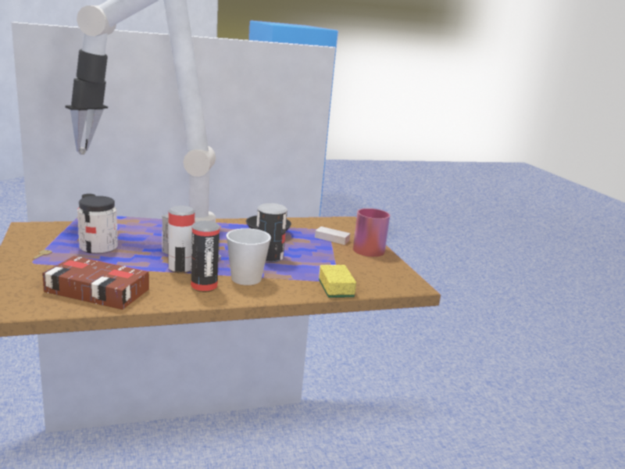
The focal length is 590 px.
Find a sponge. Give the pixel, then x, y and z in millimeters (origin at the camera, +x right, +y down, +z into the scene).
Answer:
[337, 281], at (49, 95, 1180)

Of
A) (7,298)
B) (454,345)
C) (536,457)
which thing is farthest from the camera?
(454,345)

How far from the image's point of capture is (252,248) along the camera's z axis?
1.171 m

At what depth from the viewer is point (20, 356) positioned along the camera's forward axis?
2.433 meters

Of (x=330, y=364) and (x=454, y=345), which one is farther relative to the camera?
(x=454, y=345)

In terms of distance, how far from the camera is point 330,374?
2.510 metres

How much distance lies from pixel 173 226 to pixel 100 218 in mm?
180

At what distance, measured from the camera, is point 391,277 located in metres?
1.310

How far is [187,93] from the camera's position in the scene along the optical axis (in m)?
1.358

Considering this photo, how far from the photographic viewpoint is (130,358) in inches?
79.43

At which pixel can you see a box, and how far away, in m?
(96, 282), 1.073 m

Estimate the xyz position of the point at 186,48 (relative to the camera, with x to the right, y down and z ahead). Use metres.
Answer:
(-0.284, -0.420, 1.328)

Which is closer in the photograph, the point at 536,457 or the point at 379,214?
the point at 379,214

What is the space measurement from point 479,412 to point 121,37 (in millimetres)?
1876

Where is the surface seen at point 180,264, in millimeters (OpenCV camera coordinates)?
(-273, 62, 1224)

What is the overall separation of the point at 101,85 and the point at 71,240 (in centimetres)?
37.2

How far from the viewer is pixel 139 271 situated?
1.132 metres

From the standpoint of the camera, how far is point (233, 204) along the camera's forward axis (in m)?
1.931

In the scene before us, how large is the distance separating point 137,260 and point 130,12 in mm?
552

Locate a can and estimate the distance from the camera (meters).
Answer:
(180, 238), 1.204 meters
